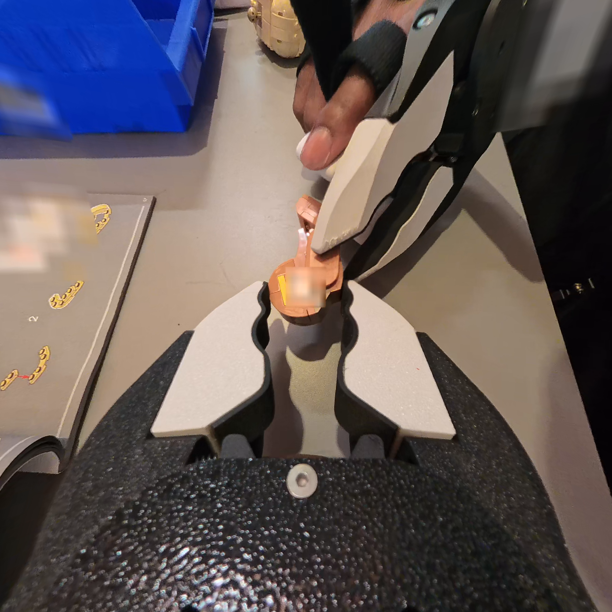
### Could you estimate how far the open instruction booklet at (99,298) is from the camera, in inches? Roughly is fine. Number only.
7

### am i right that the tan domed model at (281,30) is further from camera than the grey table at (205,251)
yes

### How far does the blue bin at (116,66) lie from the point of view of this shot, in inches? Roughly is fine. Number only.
7

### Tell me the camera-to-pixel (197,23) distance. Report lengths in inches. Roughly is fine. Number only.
9

